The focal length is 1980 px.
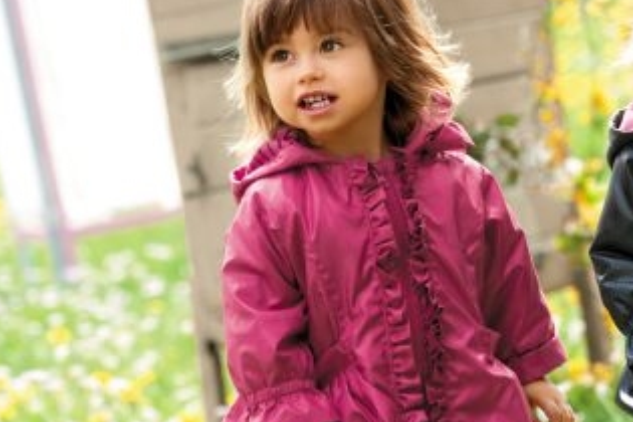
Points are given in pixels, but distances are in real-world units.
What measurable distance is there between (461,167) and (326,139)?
0.66ft

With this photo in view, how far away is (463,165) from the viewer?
2874 millimetres

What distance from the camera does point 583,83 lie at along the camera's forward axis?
17.7 feet

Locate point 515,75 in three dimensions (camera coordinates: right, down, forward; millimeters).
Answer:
(486, -332, 4825)

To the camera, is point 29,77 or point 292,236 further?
point 29,77

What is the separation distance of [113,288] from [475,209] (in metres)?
5.82

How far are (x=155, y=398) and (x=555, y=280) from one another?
1.57 m

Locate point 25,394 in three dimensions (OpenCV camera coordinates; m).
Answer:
(-0.80, 0.50, 5.46)

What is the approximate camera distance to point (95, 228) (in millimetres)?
8911

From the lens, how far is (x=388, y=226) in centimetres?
276

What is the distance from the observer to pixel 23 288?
9.01 metres

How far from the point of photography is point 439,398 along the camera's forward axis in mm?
2753

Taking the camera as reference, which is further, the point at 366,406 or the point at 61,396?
the point at 61,396

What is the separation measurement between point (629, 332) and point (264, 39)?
66cm

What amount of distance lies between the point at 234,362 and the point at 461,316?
12.8 inches

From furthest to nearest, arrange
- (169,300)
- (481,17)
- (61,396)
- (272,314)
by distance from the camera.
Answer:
(169,300)
(61,396)
(481,17)
(272,314)

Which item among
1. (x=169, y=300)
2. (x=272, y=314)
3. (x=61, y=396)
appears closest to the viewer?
(x=272, y=314)

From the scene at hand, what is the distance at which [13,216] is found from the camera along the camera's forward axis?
9.27 meters

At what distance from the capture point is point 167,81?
4.89 meters

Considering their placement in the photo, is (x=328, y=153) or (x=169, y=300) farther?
(x=169, y=300)

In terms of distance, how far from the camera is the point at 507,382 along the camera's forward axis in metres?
2.79

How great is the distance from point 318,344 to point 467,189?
31cm

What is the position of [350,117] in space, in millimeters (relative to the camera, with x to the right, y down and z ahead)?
(48, -131, 2783)
